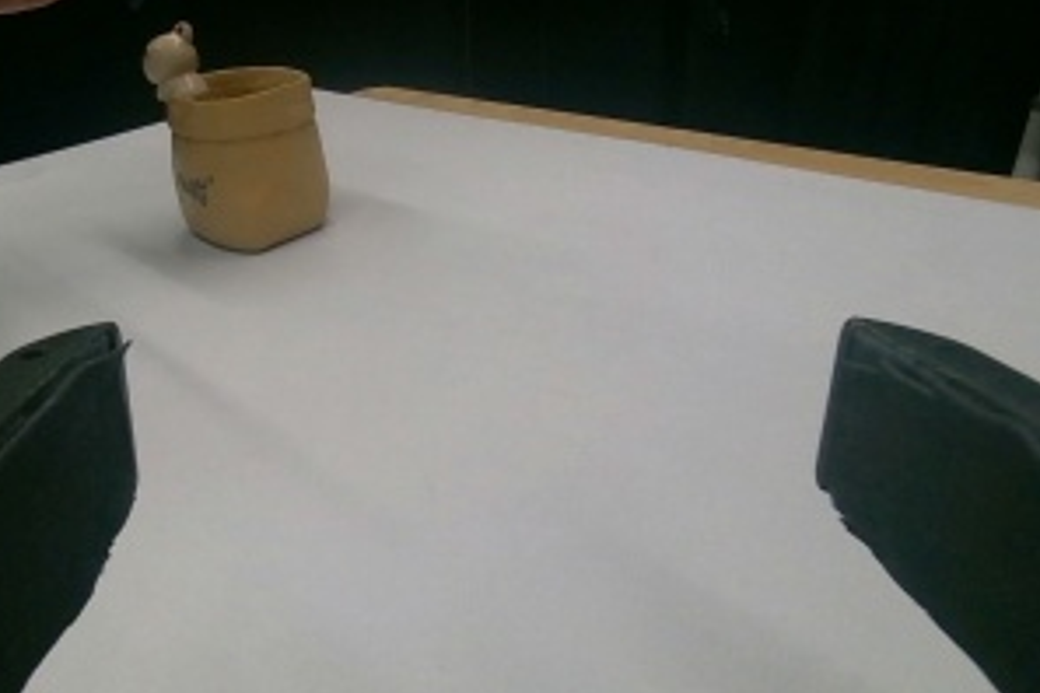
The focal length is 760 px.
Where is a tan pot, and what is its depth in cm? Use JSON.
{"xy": [246, 141], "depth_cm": 35.7}
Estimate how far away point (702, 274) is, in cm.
32.0
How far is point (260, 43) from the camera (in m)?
0.975
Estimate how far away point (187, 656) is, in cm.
17.6
